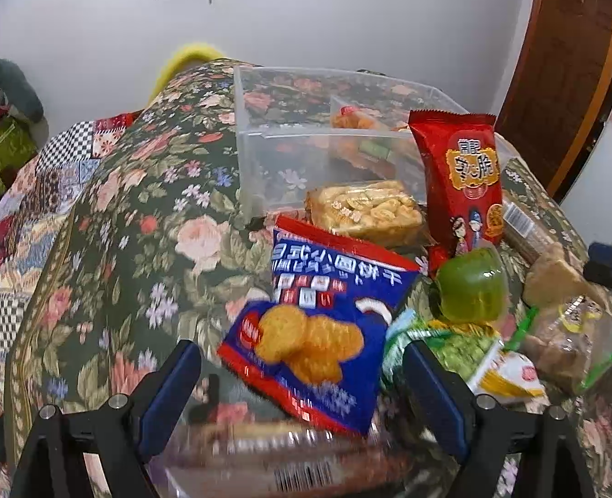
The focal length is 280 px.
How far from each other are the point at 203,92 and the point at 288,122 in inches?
8.17

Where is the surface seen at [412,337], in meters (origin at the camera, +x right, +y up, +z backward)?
(0.055, -0.045, -0.132)

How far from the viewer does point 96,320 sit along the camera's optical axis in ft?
0.595

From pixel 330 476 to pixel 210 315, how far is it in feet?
0.371

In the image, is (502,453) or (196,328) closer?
(502,453)

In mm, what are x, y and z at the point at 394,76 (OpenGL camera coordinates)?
(529, 1039, -1393)

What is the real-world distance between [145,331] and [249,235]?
10.0 centimetres

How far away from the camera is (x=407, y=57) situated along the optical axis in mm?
1301

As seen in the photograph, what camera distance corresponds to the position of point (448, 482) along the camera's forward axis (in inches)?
3.70

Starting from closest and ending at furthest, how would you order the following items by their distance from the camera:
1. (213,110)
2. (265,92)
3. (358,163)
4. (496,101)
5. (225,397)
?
(225,397)
(358,163)
(265,92)
(213,110)
(496,101)

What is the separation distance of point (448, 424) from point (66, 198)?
894mm

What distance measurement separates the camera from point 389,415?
12.8 centimetres

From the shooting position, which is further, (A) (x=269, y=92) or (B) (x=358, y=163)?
(A) (x=269, y=92)

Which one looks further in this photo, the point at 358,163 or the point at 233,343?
the point at 358,163

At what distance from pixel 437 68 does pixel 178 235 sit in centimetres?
189.5

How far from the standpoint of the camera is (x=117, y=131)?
0.638 m

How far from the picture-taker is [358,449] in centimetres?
10.2

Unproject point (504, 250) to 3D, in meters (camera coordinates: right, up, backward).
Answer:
(0.186, 0.002, -0.216)

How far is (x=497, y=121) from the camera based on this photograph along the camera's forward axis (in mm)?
1677

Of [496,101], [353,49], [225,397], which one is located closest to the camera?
[225,397]

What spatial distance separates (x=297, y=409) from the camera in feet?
0.363

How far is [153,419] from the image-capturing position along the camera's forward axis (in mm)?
60

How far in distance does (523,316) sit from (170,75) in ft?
4.952
